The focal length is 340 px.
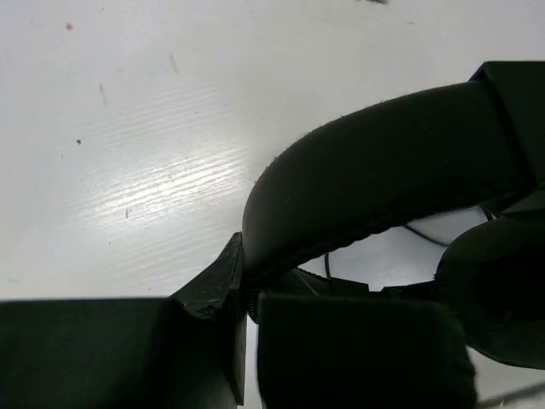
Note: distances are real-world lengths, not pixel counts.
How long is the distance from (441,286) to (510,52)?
0.769ft

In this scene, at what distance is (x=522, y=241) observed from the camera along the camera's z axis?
15.7 centimetres

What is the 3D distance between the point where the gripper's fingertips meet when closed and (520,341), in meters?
0.128

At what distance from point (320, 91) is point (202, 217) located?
5.80 inches

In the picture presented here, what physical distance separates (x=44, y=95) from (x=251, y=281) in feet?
0.919

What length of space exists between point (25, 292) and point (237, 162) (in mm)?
219

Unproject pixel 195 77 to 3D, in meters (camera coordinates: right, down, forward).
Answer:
(-0.064, -0.108, 0.277)

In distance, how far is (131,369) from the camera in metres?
0.031

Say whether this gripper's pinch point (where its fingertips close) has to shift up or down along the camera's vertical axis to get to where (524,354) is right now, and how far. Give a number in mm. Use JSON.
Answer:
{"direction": "down", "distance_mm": 51}

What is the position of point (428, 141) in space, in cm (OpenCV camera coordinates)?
(3.1, -1.3, 6.6)

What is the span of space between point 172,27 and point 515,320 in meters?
0.303

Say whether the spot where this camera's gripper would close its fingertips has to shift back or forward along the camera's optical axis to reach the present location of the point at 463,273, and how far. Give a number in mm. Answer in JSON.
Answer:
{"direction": "forward", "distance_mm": 19}

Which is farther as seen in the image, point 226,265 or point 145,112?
point 145,112

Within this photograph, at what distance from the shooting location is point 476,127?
0.064m

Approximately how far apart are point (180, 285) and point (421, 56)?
28.6 cm

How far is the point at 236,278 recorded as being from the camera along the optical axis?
9.6 cm

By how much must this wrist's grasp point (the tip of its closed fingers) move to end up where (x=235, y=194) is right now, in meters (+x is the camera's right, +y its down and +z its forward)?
(-0.026, -0.028, 0.139)

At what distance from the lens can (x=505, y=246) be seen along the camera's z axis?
16.0cm

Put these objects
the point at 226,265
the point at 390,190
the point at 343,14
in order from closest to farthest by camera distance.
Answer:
the point at 390,190, the point at 226,265, the point at 343,14

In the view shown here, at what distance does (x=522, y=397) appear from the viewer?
318 mm

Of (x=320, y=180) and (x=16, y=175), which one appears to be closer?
(x=320, y=180)

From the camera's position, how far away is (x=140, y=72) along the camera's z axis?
0.902 ft

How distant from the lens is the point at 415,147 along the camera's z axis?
6.7 centimetres

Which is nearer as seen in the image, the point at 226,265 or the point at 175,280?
the point at 226,265

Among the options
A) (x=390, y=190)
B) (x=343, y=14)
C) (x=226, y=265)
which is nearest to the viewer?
(x=390, y=190)

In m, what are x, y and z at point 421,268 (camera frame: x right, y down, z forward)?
(0.135, 0.055, 0.301)

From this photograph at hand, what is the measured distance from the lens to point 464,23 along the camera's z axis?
0.280 m
